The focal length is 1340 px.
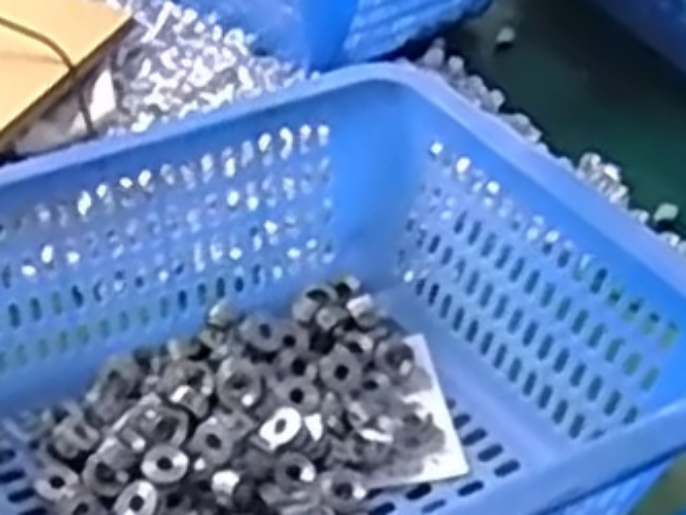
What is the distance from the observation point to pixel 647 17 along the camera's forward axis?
3.035 ft

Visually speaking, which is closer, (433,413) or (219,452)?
(219,452)

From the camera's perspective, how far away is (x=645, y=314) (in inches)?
23.22

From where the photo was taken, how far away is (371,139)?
0.685 m

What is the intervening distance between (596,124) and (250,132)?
339 mm

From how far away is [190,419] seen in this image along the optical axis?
1.948 ft

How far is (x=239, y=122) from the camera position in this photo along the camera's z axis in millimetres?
649

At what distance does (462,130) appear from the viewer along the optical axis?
0.671 meters

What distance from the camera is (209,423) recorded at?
1.922 ft

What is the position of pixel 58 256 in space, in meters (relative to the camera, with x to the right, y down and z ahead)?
(-0.134, -0.001, 0.620)

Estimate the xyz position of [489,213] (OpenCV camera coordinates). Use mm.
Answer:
(69, -21, 661)

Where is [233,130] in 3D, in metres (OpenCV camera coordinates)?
(-0.053, -0.061, 0.649)

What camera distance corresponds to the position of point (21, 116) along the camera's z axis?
73.7 centimetres

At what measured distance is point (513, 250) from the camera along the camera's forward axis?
2.144ft

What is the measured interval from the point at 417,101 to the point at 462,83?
215 millimetres

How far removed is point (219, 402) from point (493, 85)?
1.221 feet

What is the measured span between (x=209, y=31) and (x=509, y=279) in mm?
321

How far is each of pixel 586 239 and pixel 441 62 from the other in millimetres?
315

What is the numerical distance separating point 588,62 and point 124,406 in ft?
1.604
